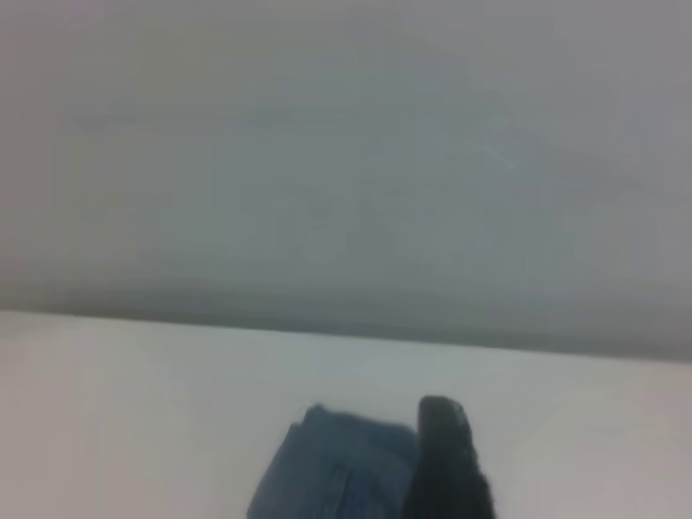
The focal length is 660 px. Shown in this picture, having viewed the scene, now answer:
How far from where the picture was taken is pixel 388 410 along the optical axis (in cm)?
82.5

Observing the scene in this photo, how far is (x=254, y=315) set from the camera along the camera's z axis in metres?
1.05

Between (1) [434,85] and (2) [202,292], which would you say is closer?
(1) [434,85]

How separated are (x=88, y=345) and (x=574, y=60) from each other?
77.1 centimetres

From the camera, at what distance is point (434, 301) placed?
0.94 meters

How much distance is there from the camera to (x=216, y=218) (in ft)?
3.11

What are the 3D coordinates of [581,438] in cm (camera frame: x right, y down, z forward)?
(27.4, 19.7, 75.6)

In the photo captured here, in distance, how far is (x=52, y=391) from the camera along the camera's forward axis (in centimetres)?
94.1

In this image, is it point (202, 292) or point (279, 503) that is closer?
point (279, 503)

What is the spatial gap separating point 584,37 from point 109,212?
26.95 inches

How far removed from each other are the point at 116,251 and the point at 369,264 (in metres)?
0.41

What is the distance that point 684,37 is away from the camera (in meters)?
0.63

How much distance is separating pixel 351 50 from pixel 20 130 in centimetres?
48.0

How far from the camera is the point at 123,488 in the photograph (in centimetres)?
80.8

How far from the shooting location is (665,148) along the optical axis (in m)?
0.72

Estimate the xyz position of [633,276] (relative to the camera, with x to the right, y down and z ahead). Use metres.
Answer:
(0.369, 0.013, 0.837)

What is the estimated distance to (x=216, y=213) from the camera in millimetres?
941

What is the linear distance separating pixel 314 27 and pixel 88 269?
0.59m

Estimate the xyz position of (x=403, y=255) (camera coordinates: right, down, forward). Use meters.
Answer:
(0.087, -0.014, 0.911)

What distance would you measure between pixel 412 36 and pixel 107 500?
0.64m
